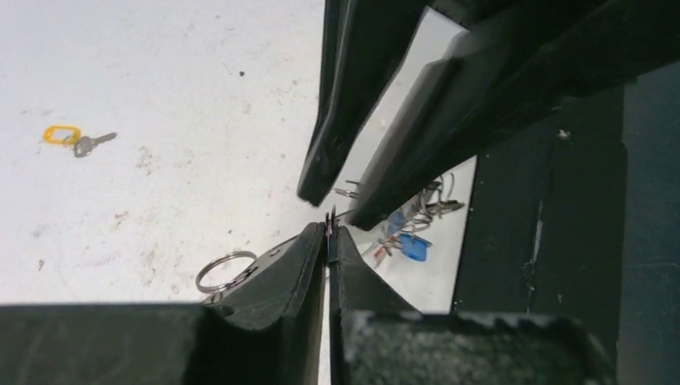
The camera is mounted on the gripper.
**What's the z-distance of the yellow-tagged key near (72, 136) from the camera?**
Close to 49.9 cm.

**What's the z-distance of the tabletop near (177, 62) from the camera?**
Close to 51.1 cm.

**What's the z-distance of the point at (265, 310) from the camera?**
Close to 7.5 cm.

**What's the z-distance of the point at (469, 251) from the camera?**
Close to 38.2 cm.

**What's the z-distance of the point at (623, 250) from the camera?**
Close to 36.2 cm.

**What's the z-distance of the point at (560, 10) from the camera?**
Close to 8.3 cm.

